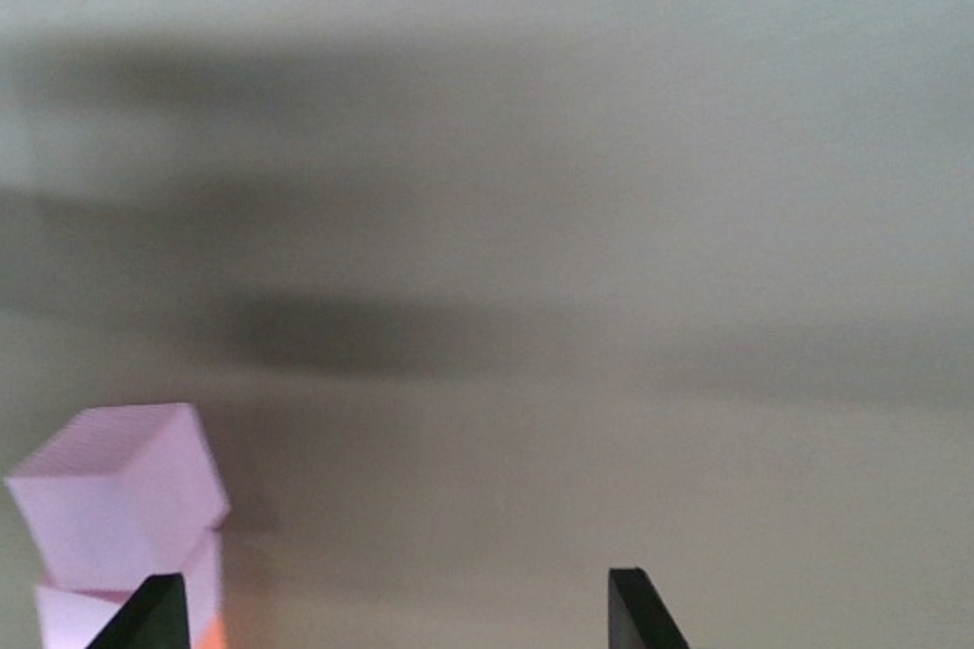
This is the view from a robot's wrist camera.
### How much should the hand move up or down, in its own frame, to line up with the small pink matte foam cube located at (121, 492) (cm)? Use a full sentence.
The TCP, moving up or down in the tool frame to center on the small pink matte foam cube located at (121, 492), needs to go 2.4 cm down.

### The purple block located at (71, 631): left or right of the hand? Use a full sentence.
Relative to my fingers, the purple block located at (71, 631) is on my left.

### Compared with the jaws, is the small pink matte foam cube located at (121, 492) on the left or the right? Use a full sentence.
The small pink matte foam cube located at (121, 492) lies to the gripper's left.

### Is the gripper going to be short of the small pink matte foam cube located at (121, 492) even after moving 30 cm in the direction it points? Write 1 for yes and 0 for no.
0

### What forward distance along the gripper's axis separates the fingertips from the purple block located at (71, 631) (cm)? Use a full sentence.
Ignoring sideways offset, the purple block located at (71, 631) is ahead of the fingertips along the approach axis by 14.9 cm.

